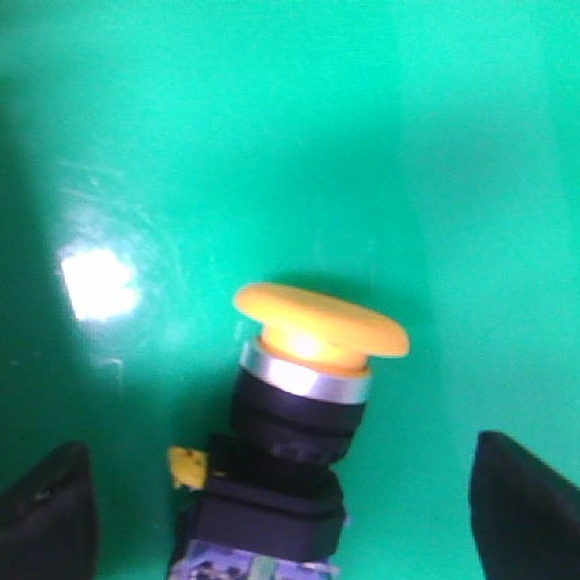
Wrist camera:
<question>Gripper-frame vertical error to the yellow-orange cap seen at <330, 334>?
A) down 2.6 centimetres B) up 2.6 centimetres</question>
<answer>B</answer>
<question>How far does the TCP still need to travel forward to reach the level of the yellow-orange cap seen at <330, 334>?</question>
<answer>1.0 centimetres.</answer>
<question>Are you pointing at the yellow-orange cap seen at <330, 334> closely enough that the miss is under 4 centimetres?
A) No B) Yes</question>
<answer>B</answer>
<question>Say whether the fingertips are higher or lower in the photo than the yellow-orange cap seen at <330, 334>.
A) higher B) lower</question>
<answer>B</answer>
